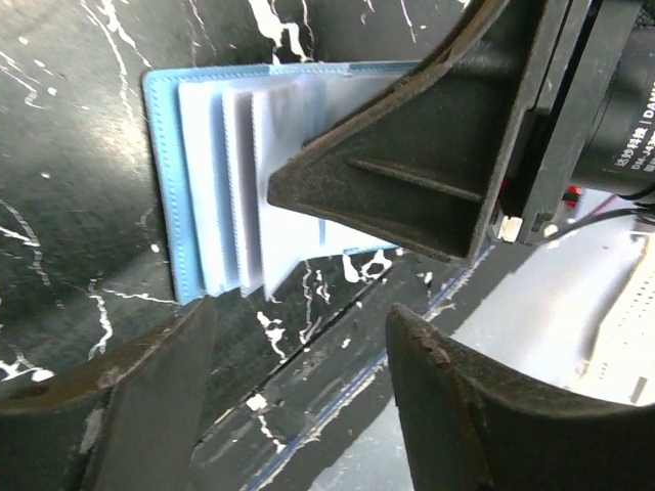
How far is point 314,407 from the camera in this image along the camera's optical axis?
30.9 cm

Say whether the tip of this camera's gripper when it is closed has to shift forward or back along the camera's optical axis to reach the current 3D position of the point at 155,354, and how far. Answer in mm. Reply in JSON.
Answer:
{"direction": "back", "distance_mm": 60}

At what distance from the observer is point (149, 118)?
171 millimetres

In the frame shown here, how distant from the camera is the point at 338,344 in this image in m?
0.30

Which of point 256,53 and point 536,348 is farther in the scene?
point 536,348

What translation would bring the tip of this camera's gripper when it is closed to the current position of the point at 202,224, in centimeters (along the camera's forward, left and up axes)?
(4.2, 4.4, 2.8)

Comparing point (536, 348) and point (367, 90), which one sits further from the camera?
point (536, 348)

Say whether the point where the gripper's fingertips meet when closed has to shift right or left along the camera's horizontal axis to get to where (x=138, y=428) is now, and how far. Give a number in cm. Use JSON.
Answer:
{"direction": "left", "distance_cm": 2.2}

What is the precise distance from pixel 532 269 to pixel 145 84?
44.5 centimetres

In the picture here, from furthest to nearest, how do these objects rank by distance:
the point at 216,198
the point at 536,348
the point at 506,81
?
the point at 536,348, the point at 216,198, the point at 506,81

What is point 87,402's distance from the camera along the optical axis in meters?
0.06

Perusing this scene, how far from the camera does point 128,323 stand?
7.62 inches

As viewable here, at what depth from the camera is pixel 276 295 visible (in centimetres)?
24.9

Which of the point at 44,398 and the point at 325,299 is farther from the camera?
the point at 325,299

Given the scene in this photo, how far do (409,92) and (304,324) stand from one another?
170mm

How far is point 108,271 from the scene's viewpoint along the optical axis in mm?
180

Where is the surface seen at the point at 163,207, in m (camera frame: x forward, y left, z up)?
(0.188, 0.071, 0.017)

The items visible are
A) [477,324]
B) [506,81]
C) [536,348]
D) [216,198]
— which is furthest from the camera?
[536,348]

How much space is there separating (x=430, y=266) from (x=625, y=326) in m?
0.57

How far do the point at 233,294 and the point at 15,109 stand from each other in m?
0.12

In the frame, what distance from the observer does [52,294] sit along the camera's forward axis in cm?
16.8

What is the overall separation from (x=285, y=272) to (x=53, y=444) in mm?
169

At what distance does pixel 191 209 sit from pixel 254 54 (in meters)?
0.07

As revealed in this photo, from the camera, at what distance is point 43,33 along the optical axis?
0.14m

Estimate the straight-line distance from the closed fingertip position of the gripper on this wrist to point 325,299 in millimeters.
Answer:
131

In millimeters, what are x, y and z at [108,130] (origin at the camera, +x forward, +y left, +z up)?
(164, 83, 44)

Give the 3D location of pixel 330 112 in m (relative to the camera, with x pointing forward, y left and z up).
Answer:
(0.221, -0.001, 0.066)
